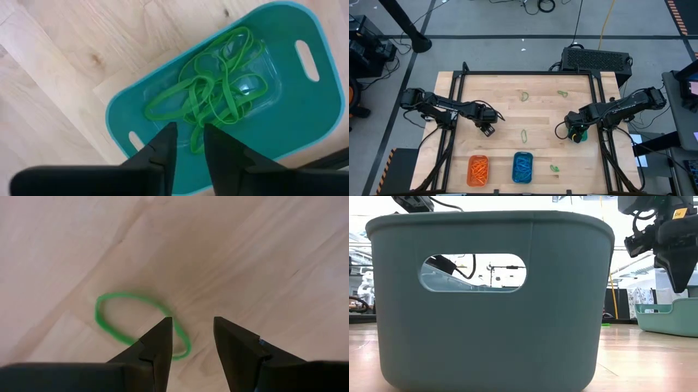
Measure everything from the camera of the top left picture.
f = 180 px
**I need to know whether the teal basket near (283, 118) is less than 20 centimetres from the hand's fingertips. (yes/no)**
yes

